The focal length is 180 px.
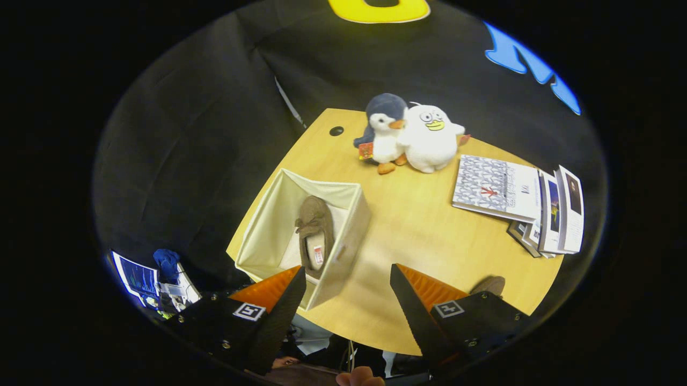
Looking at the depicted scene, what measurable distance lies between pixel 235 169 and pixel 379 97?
79.5cm

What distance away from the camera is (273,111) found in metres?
0.764

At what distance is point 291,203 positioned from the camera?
1.404ft

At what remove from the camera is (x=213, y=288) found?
82.9 cm

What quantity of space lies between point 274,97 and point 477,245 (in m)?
1.087

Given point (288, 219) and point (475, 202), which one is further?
point (288, 219)

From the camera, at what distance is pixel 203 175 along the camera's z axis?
2.054 ft

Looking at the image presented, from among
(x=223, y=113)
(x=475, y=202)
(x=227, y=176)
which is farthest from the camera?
(x=227, y=176)

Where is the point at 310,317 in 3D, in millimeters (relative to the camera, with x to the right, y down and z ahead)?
(-101, 357, 358)

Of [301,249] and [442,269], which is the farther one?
[301,249]

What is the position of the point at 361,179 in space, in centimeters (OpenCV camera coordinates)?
(3.7, -6.7, 50.0)

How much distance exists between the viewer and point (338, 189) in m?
0.327

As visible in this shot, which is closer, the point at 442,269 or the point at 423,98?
the point at 442,269

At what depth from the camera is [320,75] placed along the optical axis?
54.3 cm

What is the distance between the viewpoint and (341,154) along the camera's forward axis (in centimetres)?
56.4

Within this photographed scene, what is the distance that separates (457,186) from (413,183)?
0.120 meters

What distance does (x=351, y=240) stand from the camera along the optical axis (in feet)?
1.052

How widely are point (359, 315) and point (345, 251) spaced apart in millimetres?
217

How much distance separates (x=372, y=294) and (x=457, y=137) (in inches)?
20.31

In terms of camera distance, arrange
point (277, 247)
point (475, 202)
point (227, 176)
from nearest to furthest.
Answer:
point (475, 202)
point (277, 247)
point (227, 176)

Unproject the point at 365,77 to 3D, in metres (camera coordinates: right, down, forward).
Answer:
(0.059, -0.487, 0.465)

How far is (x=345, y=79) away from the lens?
0.512 m

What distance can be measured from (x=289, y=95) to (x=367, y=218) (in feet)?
2.802
